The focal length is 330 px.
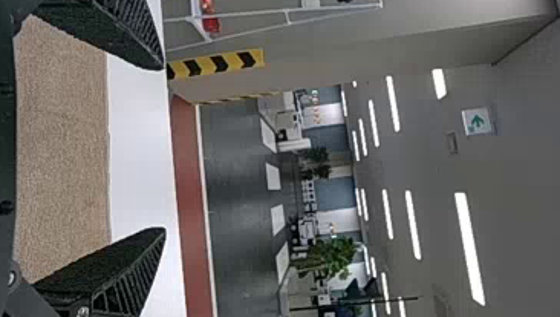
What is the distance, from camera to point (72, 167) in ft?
1.205

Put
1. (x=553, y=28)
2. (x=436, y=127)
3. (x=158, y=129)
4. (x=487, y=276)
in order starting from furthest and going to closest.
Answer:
(x=436, y=127), (x=487, y=276), (x=553, y=28), (x=158, y=129)

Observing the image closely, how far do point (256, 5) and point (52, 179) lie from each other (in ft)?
7.130

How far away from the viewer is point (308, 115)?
10.170m

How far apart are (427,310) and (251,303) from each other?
3.534m

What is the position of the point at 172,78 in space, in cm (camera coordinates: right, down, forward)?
(-75.7, -56.2, 235.4)

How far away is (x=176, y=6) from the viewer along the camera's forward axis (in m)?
2.305

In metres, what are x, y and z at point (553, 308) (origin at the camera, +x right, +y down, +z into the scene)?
(2.067, 1.136, 2.445)

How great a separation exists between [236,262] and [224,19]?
2.797 meters

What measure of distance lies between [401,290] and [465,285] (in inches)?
167.45

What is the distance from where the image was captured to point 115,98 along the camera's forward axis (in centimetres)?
47.9

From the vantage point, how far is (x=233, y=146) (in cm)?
450.9

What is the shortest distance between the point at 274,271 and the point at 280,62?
484.4 cm

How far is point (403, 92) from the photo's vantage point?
5.699m

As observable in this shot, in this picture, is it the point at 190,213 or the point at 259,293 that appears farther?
the point at 259,293

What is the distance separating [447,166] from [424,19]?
2608 mm

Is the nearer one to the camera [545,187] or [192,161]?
[545,187]

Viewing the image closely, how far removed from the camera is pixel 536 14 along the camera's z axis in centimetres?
197.6

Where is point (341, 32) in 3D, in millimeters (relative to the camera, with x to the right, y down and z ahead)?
(409, -825, 2137)

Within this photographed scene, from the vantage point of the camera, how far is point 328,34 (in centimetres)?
214.9

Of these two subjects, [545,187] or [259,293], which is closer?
[545,187]

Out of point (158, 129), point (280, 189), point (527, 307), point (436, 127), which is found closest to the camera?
point (158, 129)

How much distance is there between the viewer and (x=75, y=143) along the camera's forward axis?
0.376 m
